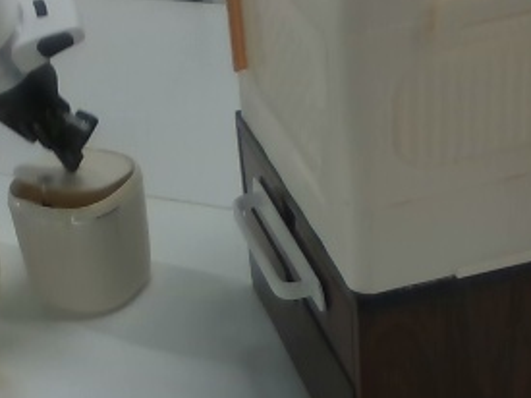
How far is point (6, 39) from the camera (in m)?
1.005
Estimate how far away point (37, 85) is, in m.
1.070
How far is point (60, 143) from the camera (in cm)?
116.4
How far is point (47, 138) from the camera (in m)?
1.145
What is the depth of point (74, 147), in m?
1.147
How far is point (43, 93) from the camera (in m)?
1.080
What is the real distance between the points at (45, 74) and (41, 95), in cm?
2.0
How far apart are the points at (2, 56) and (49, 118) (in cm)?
11.3
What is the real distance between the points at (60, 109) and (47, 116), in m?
0.015
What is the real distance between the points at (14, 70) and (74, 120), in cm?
10.2
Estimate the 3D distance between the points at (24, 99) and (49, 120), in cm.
5.3
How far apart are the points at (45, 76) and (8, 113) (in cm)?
4.8
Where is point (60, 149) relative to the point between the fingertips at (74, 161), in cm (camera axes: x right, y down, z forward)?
-1.0, -0.7, -4.8
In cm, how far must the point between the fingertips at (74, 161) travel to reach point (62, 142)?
5.2
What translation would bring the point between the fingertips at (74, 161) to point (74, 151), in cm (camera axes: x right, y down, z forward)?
0.4, -0.4, -6.2
